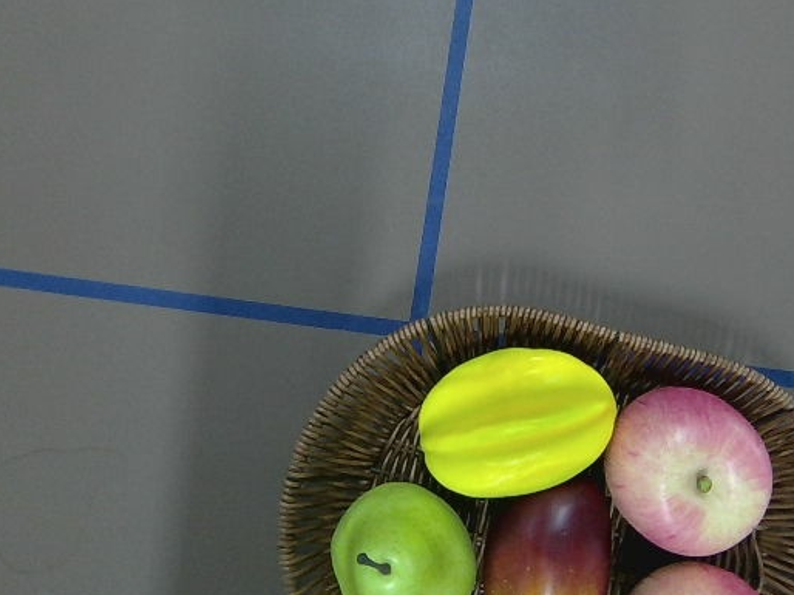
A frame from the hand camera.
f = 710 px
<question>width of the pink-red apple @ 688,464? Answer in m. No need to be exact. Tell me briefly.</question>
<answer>I'd put it at 0.08 metres.</answer>
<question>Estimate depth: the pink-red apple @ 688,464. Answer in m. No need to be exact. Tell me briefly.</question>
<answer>It's roughly 0.35 metres from the lens.</answer>
